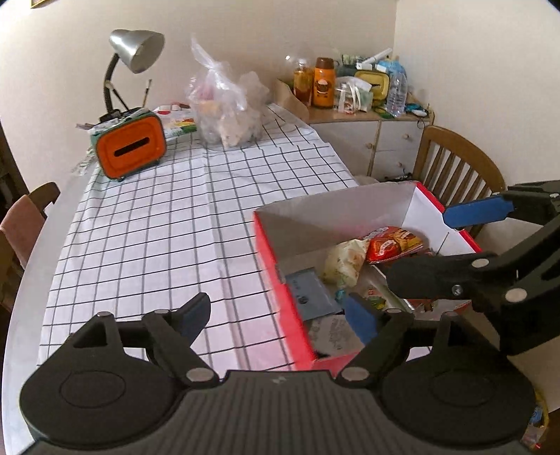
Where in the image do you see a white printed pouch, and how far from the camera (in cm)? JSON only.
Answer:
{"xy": [330, 331], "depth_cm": 31.6}

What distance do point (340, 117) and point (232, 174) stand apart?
0.49 metres

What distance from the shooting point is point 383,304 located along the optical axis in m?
0.34

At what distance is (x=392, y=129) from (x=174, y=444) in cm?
109.6

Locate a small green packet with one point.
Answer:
(375, 301)

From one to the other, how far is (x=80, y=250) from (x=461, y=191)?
124.9 centimetres

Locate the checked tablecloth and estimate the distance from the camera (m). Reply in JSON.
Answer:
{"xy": [167, 216], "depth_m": 0.509}

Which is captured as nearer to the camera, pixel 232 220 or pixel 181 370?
pixel 181 370

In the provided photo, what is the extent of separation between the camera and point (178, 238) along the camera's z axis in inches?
18.35

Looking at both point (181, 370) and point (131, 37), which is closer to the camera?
point (181, 370)

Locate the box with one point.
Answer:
(274, 253)

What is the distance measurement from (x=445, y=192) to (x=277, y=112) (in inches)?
30.64

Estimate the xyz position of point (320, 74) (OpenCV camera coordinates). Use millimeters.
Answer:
(148, -552, 829)

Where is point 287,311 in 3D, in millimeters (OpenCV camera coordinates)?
(8, 88, 269)

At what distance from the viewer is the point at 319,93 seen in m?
0.87

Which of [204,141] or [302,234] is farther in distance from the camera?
[204,141]

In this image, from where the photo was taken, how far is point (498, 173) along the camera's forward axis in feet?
2.16

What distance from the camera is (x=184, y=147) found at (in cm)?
73.5

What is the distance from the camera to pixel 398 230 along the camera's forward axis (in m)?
0.39

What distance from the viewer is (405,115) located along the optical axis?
93.6 centimetres

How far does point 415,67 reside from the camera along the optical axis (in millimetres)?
938
